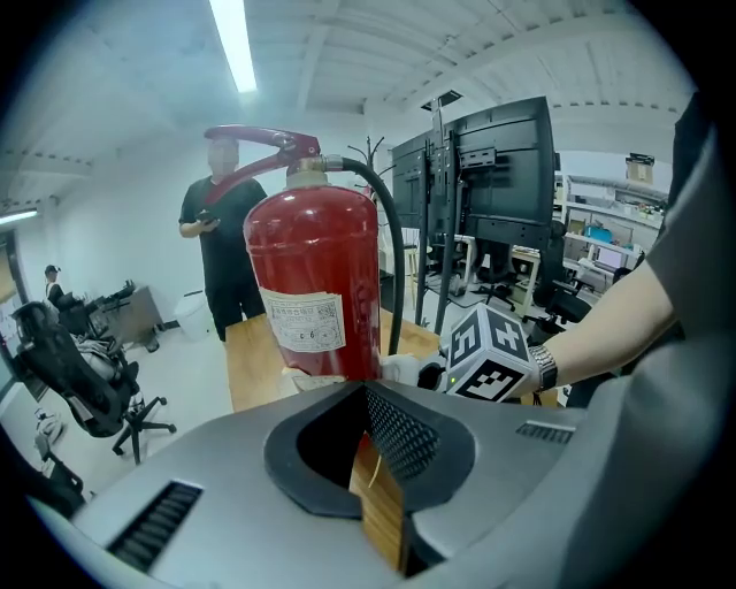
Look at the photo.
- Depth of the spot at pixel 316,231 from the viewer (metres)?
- The spot at pixel 316,231 lies at roughly 0.110 metres from the camera.
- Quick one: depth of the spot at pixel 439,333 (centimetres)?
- From where the picture was taken, the spot at pixel 439,333 is about 109.2 centimetres away.
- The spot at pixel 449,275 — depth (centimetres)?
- From where the picture was taken, the spot at pixel 449,275 is about 92.4 centimetres away.
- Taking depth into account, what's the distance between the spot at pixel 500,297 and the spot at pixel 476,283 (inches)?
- In the real scene, the spot at pixel 500,297 and the spot at pixel 476,283 are separated by 15.7 inches, point to point.
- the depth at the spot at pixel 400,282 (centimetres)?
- The spot at pixel 400,282 is at a depth of 23.1 centimetres.
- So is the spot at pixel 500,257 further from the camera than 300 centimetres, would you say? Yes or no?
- No
